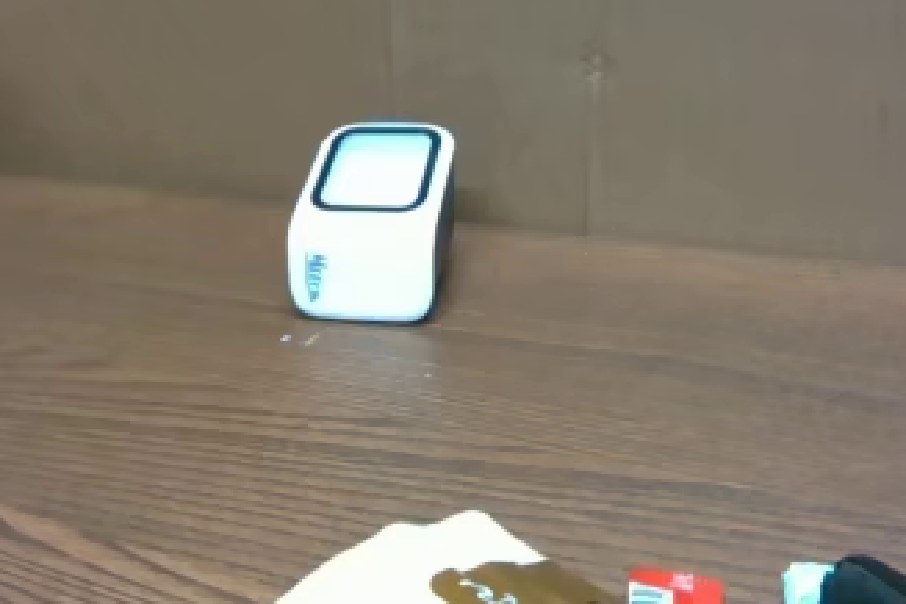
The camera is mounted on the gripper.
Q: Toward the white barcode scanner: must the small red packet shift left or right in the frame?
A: left
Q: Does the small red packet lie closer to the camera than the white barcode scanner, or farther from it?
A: closer
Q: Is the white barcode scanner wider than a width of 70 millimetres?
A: yes
